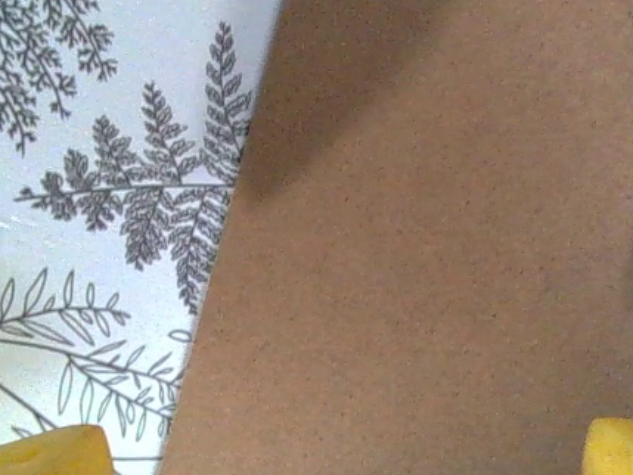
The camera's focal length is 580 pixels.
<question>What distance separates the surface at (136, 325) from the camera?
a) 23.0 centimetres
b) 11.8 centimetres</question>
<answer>b)</answer>
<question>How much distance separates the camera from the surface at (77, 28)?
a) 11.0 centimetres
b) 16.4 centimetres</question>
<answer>a)</answer>
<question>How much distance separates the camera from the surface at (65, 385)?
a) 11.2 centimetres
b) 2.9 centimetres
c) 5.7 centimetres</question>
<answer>a)</answer>
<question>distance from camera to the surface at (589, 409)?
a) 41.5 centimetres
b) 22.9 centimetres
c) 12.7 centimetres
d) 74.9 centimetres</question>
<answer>c)</answer>
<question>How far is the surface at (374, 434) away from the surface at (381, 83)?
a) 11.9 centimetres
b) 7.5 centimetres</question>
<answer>b)</answer>
